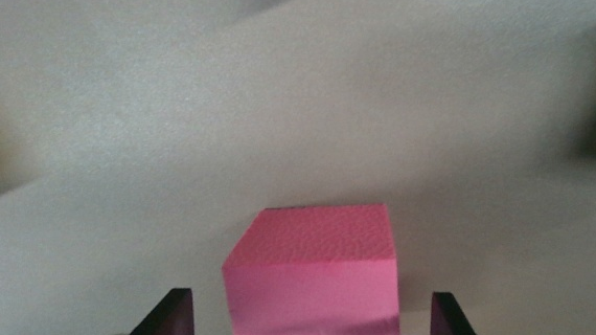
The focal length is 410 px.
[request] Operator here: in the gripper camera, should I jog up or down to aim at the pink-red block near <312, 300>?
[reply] Head up to aim at the pink-red block near <312, 300>.
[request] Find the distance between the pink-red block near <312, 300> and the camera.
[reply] Estimated at 5.3in.
